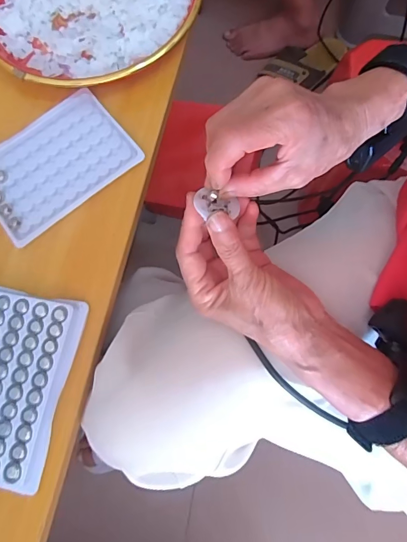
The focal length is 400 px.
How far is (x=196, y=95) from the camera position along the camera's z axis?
3.434ft

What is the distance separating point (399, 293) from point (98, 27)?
0.37 m

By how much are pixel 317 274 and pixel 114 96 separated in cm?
24.9

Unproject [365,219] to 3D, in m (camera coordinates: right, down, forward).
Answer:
(0.154, -0.057, 0.368)

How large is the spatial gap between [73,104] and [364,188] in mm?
301

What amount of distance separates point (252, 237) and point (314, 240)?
0.09 metres

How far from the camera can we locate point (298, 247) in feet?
1.20

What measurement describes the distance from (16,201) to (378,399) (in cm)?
31.3

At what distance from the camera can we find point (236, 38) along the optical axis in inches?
34.35

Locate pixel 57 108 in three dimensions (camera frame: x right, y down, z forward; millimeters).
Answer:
(-135, -157, 349)

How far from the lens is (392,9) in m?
0.76

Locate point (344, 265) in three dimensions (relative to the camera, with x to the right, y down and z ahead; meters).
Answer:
(0.123, -0.012, 0.344)

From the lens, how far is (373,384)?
27.2 cm

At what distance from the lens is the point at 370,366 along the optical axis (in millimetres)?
277

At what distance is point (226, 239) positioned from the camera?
0.26 meters

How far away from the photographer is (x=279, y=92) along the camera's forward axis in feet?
0.71

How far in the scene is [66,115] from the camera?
349mm
